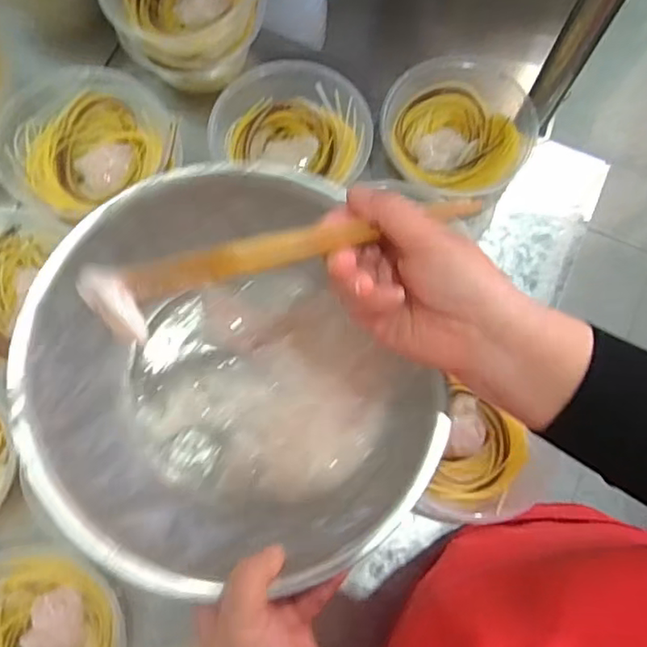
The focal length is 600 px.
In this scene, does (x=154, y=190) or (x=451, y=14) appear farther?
(x=451, y=14)

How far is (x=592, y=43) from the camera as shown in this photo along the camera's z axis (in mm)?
573

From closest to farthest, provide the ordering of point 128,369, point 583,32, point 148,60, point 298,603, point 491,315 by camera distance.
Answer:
point 491,315
point 298,603
point 128,369
point 583,32
point 148,60

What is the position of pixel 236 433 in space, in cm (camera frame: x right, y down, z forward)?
(-7.0, 8.9, 48.3)

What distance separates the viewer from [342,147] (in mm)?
655

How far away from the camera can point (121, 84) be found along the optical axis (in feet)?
2.05

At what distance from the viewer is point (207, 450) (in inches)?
18.83

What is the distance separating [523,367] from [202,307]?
10.64 inches

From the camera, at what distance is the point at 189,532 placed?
0.42m

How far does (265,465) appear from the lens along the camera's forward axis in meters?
0.47

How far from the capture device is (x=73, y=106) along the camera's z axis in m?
0.64

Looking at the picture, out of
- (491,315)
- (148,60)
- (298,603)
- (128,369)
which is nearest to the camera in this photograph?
(491,315)

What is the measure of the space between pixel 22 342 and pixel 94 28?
1.671 feet

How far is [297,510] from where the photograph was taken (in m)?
0.46

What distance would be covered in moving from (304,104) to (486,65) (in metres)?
0.43

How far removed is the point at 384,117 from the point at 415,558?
0.46 metres

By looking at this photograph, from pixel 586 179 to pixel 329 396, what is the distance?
468mm

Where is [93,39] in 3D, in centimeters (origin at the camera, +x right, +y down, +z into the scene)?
(-27.5, -34.1, 71.4)

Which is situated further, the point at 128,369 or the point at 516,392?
the point at 128,369

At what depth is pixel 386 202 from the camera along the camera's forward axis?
334mm

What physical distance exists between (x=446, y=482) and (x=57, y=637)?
385 millimetres

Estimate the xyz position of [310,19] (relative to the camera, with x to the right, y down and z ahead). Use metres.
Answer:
(-0.018, -0.431, 0.845)

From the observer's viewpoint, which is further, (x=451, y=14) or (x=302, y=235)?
(x=451, y=14)
